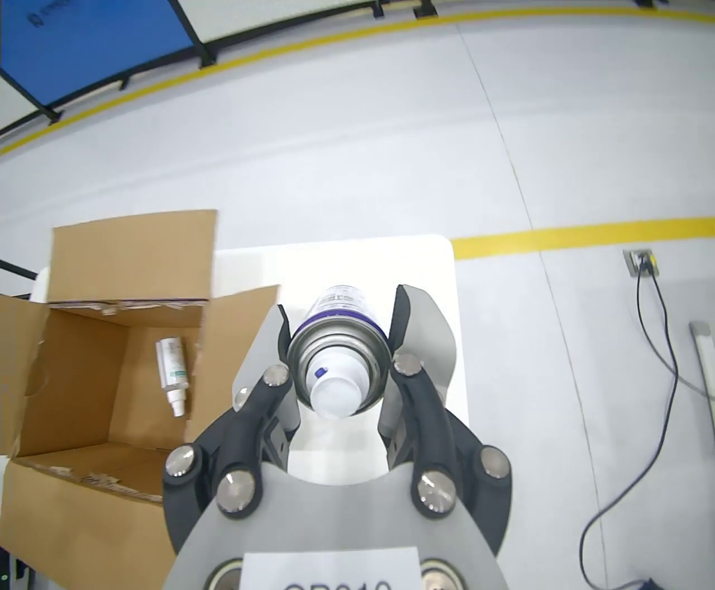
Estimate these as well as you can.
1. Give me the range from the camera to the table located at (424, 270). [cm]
Looks like 46.2 cm.
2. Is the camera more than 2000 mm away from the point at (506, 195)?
No.
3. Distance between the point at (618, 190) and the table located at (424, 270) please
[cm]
I get 134.5 cm.
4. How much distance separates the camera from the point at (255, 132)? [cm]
It's 153.4 cm away.
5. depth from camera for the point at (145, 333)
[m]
0.519 m or so.
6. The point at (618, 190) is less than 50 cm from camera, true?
No.
